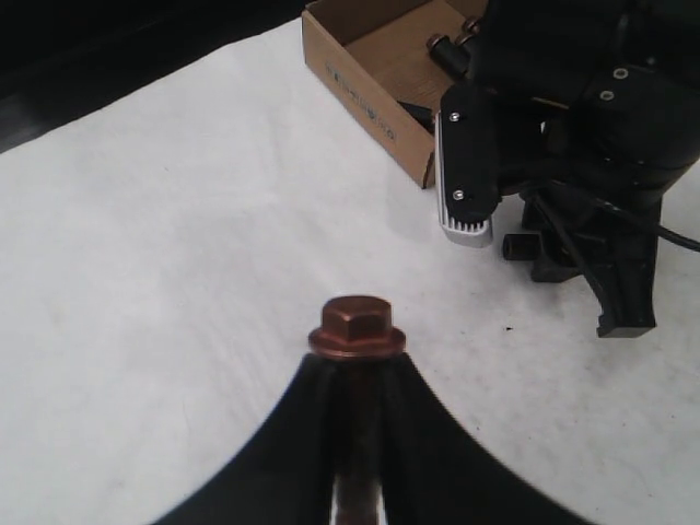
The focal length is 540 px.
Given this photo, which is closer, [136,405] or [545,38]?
[545,38]

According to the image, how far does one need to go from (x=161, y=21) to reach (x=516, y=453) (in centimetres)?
43.5

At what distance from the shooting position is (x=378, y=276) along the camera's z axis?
353 mm

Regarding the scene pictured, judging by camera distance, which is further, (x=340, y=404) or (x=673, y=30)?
(x=673, y=30)

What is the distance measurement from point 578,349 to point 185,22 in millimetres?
404

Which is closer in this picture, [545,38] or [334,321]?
[334,321]

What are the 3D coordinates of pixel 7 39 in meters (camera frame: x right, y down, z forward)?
(-0.293, -0.170, 0.464)

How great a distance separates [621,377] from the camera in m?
0.327

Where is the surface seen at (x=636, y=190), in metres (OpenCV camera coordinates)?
(0.126, -0.021, 0.240)

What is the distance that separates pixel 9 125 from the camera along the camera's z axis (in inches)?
16.65

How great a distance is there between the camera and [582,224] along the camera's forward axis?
10.62 inches

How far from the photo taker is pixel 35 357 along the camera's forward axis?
334 millimetres

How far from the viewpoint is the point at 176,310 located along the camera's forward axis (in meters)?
0.342

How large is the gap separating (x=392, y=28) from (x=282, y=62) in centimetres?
9.7

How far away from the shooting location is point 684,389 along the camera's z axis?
32.5cm

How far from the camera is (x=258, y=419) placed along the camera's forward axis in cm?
31.2

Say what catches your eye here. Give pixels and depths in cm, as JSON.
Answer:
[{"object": "box", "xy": [366, 92], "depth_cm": 37.4}, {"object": "copper bolt", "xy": [358, 326], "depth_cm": 10.5}]

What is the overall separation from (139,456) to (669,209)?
378mm
